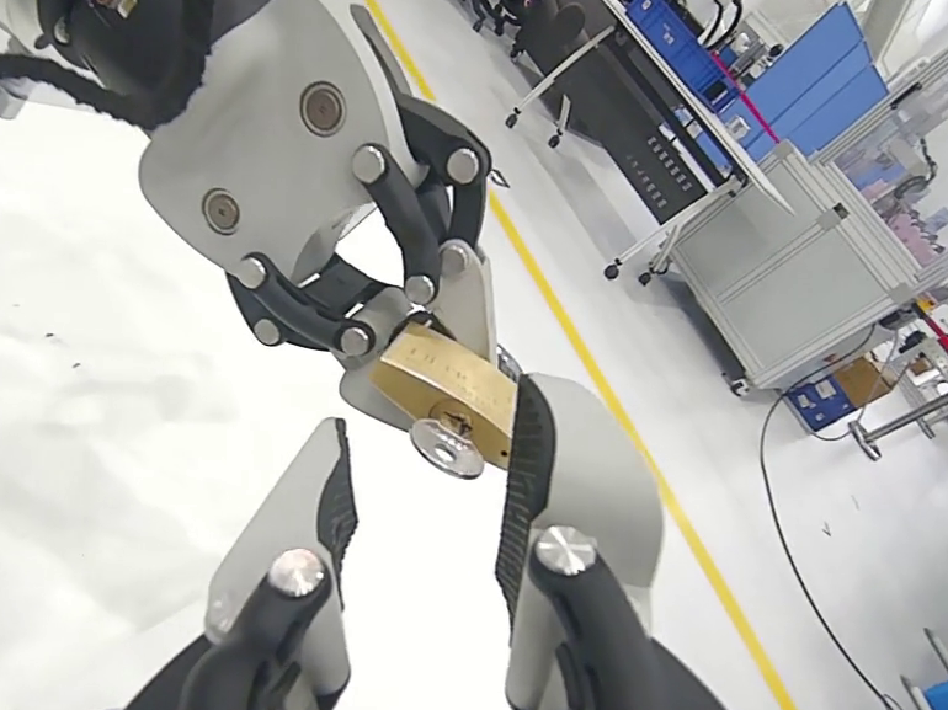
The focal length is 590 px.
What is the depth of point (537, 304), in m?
2.276
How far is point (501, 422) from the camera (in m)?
0.149
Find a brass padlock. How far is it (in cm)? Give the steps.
Pixel: (447, 382)
Edge pixels: (436, 420), (473, 353)
Apparent span = sqrt((473 - 436)**2 + (420 - 353)**2) = 77 px
True span ~ 2.1 cm
Distance = focal length * true span / apparent span = 590 * 2.1 / 77 = 16.1 cm
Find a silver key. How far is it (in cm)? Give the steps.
Pixel: (453, 447)
Edge pixels: (412, 425), (480, 472)
Apparent span = sqrt((480 - 412)**2 + (472 - 425)**2) = 83 px
True span ~ 2.2 cm
Distance = focal length * true span / apparent span = 590 * 2.2 / 83 = 15.6 cm
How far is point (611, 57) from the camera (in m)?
2.950
